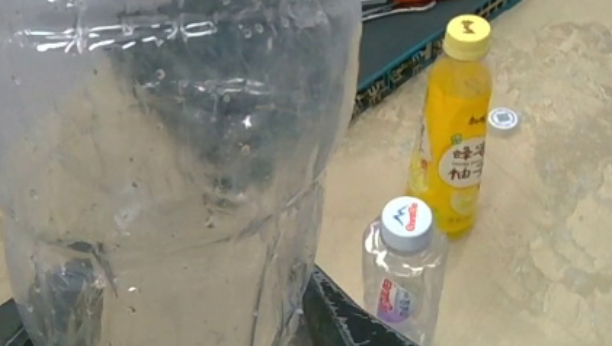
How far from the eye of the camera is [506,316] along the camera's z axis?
0.555 m

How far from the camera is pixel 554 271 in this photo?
1.896ft

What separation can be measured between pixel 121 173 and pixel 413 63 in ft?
2.167

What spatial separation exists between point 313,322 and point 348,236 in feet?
1.665

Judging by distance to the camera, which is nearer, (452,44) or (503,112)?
(452,44)

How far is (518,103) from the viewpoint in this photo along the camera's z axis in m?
0.702

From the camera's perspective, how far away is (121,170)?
0.293 ft

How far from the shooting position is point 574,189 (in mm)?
629

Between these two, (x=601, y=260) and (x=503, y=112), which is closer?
(x=601, y=260)

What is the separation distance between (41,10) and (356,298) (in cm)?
51.4

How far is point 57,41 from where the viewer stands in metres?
0.084

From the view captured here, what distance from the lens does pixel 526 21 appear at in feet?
2.569

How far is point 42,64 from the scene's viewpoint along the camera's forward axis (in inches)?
3.32

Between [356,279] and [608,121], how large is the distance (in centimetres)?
31.4

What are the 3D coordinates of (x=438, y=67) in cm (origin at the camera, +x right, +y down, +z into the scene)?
(9.6, -7.9, 48.2)

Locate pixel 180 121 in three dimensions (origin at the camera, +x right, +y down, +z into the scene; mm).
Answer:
(-19, -8, 91)

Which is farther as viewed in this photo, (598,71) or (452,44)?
(598,71)

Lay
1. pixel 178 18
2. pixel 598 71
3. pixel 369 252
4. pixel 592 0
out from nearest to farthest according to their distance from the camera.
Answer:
1. pixel 178 18
2. pixel 369 252
3. pixel 598 71
4. pixel 592 0

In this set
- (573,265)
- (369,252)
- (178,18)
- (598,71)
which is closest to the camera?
(178,18)

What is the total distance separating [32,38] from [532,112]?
0.670m

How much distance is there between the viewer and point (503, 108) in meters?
0.698

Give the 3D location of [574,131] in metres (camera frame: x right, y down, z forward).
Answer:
(0.269, -0.042, 0.673)

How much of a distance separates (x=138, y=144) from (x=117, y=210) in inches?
0.41
